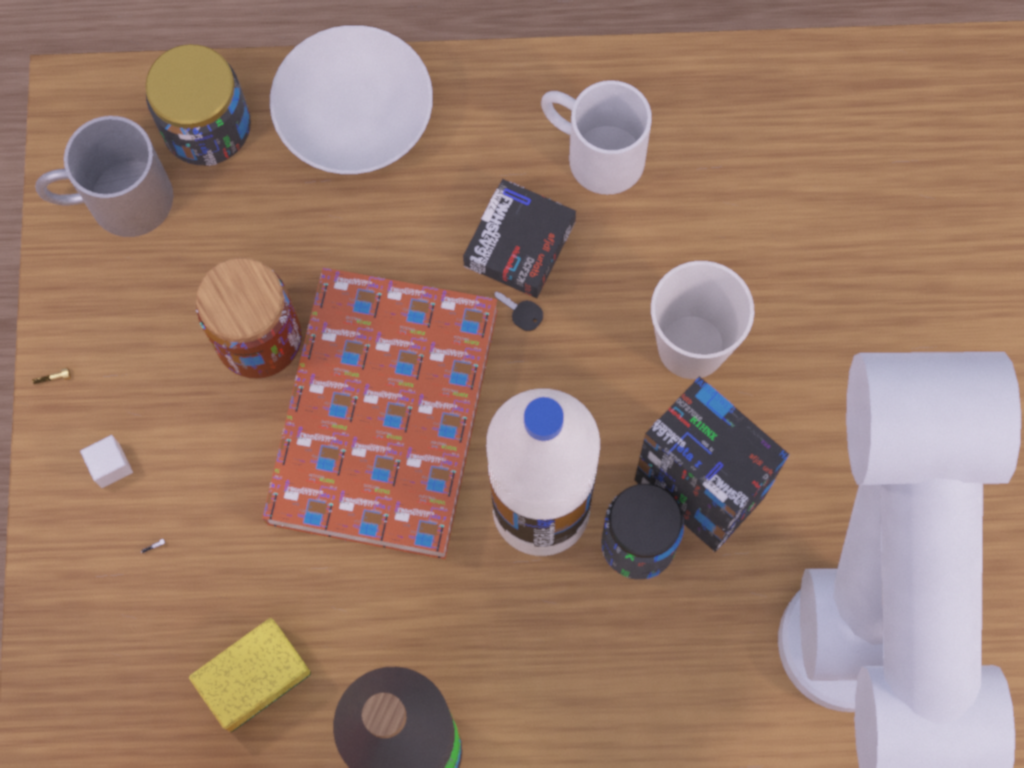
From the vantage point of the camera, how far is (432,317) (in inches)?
63.99

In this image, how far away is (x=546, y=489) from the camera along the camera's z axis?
136.2 centimetres

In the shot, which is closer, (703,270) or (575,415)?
(575,415)

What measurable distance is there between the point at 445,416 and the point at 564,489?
25.8 centimetres

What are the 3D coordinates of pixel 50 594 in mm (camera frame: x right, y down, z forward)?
(-413, 188, 1587)

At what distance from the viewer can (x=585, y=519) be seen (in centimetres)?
154.9

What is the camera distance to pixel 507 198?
65.30 inches

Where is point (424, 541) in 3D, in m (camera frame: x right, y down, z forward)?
(-0.077, 0.139, 1.566)

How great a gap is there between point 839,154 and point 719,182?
0.119 metres

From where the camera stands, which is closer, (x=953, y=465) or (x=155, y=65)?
(x=953, y=465)

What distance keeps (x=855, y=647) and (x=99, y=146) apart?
0.822m

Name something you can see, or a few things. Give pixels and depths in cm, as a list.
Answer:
- box (519, 238): 164.7 cm
- jar (642, 531): 149.0 cm

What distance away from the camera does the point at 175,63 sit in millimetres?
1629

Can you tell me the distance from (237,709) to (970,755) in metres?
0.613

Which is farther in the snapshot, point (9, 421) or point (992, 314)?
point (9, 421)

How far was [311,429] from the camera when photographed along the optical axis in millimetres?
1597

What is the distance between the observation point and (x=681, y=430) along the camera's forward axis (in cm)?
145.1

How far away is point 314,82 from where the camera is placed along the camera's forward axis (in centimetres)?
171.9
